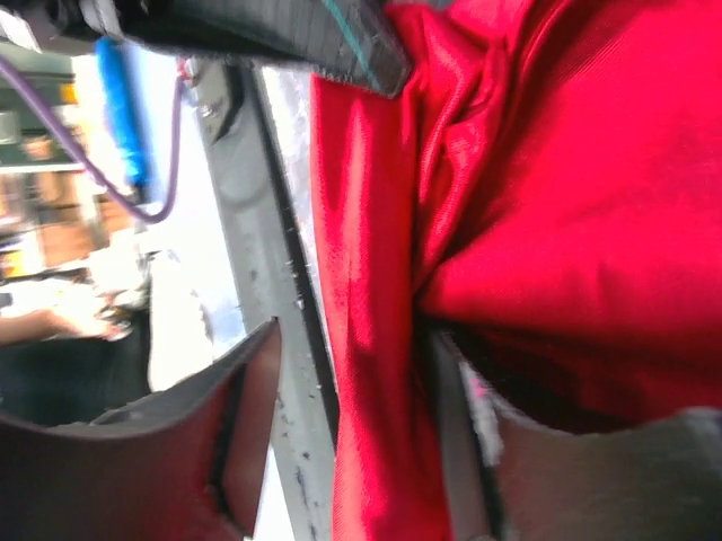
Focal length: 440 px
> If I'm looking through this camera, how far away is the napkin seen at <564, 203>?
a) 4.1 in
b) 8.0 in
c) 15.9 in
a) 4.1 in
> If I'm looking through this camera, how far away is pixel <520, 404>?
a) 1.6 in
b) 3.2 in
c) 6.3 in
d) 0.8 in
b) 3.2 in
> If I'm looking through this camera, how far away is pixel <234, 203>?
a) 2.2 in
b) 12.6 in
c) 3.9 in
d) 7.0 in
b) 12.6 in
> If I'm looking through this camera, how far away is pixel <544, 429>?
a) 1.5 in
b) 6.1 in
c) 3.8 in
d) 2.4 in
d) 2.4 in
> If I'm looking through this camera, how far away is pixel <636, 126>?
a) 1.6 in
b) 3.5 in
b) 3.5 in
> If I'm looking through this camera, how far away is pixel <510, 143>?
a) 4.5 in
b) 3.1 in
a) 4.5 in
